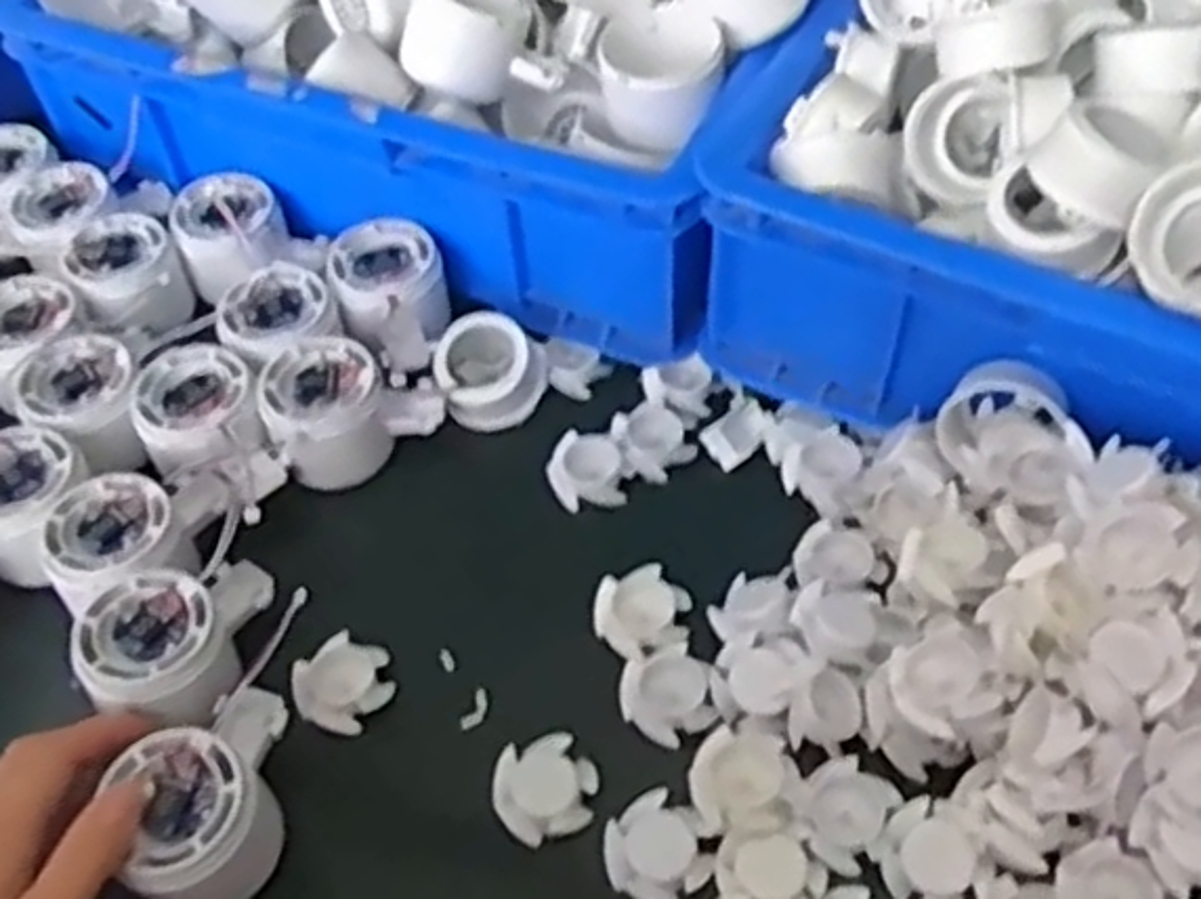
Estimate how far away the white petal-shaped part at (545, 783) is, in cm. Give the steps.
Opposite edges: (540, 736), (540, 845)
Actual size ≈ 4.3 cm
Apparent size = 845 - 736 = 109 px
Focal length ≈ 1240 px
Distance from the camera = focal length * actual size / apparent size = 1240 * 4.3 / 109 = 48.9 cm
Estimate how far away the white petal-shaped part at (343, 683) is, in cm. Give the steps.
Opposite edges: (343, 629), (343, 736)
Actual size ≈ 4.5 cm
Apparent size = 736 - 629 = 107 px
Distance from the camera = focal length * actual size / apparent size = 1240 * 4.5 / 107 = 52.1 cm
